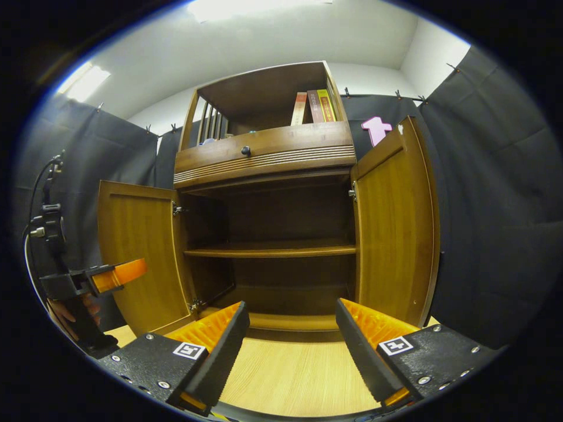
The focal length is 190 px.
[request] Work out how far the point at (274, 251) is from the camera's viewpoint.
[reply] 20.6 inches
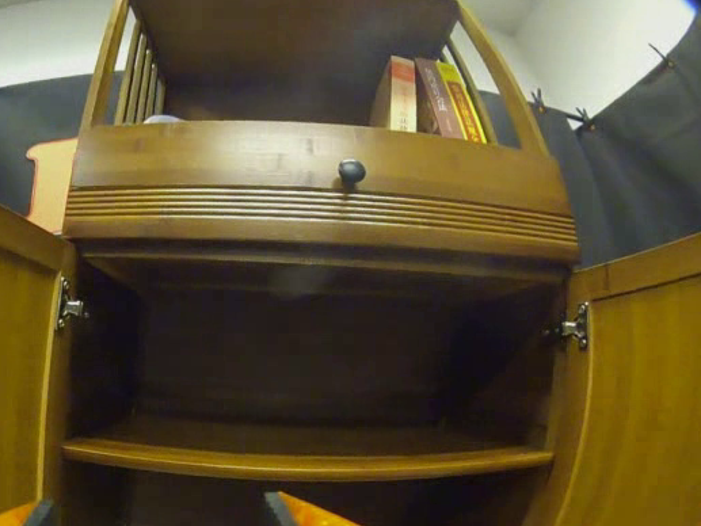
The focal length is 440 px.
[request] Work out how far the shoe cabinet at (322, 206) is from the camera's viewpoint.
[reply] 16.5 inches
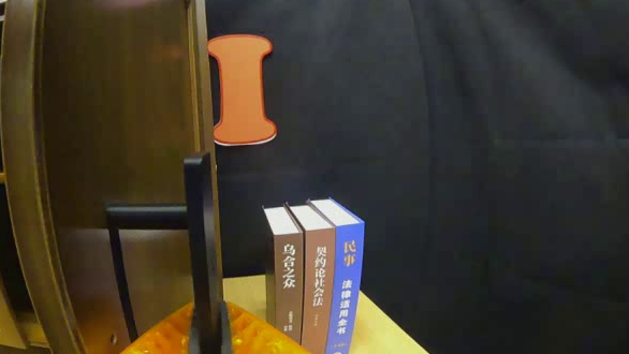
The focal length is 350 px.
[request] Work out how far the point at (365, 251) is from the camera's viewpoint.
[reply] 37.6 inches
